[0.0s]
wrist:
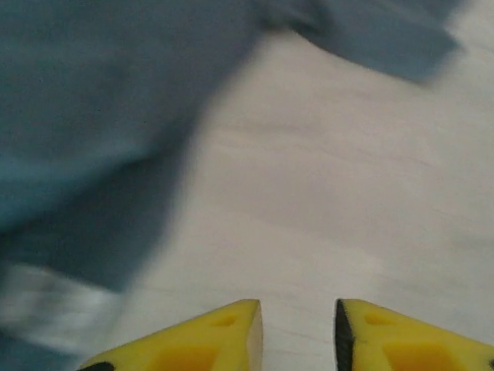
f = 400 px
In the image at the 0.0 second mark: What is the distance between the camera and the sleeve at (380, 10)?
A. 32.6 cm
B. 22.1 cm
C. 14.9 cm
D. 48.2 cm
A
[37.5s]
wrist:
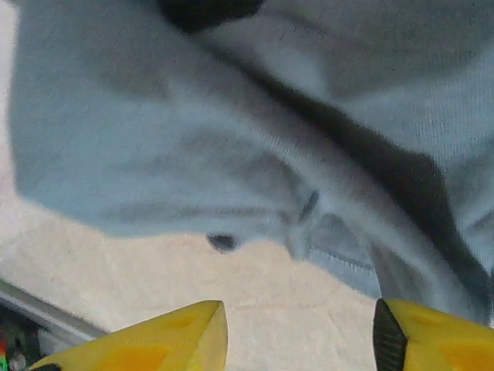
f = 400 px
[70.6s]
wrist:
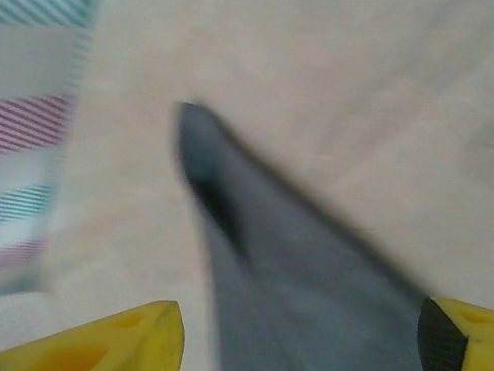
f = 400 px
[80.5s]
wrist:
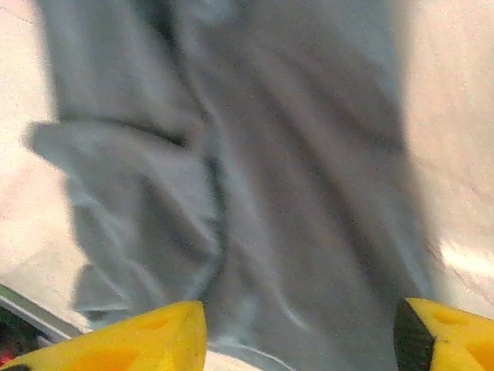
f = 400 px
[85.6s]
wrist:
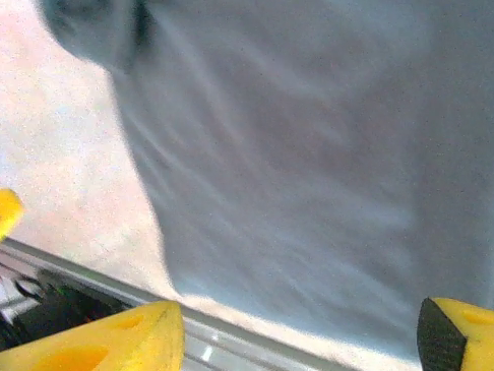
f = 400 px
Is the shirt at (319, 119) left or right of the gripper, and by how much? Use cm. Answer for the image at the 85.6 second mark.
0.9 cm to the right
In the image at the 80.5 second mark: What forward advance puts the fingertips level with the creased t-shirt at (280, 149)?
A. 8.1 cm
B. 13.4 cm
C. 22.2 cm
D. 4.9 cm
A
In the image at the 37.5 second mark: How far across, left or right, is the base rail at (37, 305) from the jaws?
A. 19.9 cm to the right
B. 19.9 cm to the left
B
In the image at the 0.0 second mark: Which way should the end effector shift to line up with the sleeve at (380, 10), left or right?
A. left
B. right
B
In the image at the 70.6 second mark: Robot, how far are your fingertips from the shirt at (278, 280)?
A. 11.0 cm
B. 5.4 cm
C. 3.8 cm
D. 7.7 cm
A
